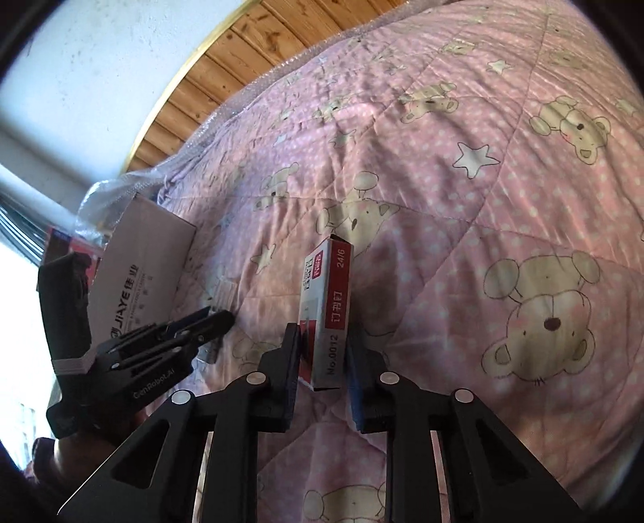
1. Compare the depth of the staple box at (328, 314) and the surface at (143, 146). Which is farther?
That's the surface at (143, 146).
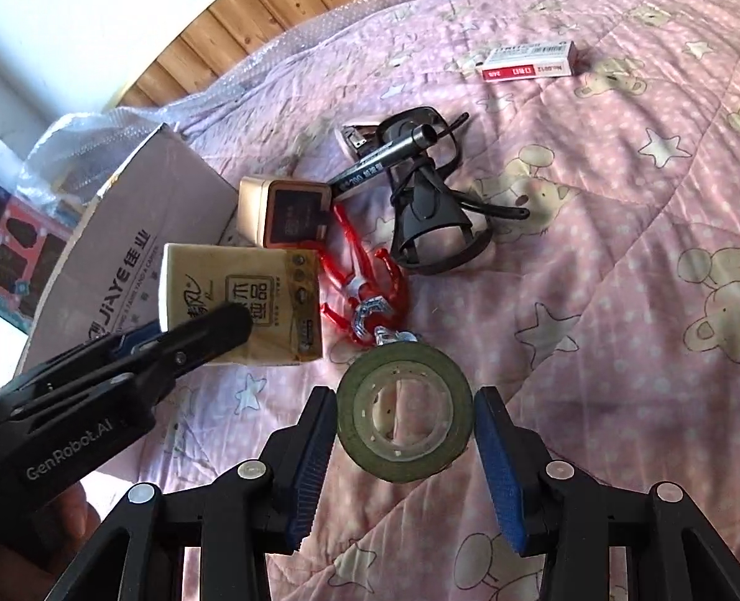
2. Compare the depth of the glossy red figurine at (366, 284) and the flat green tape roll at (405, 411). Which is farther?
That's the glossy red figurine.
